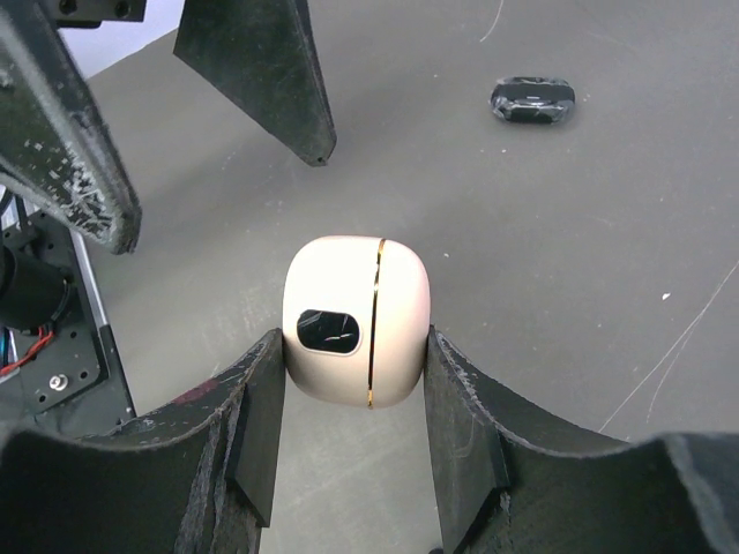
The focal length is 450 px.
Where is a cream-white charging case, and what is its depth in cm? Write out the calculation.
Location: (356, 322)
Endpoints: (349, 404), (361, 237)
Size in the image = sqrt((361 - 349)^2 + (404 - 237)^2) = 167 px
Real size ≈ 5.1 cm
Depth = focal length * real size / size in the image = 450 * 5.1 / 167 = 13.7 cm
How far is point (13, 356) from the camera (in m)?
0.401
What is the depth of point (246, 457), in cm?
8.7
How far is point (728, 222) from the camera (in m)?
0.332
